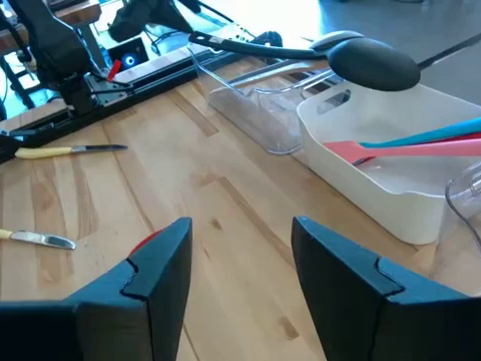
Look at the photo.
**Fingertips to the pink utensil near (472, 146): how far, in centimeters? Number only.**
29.6

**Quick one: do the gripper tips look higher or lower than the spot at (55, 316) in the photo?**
higher

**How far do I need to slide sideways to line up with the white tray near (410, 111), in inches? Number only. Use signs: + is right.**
8.8

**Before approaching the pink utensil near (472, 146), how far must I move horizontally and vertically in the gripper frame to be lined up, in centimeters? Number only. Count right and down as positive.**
[22.3, 2.2]

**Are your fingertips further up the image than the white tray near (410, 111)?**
no

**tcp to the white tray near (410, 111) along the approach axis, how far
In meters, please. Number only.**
0.303

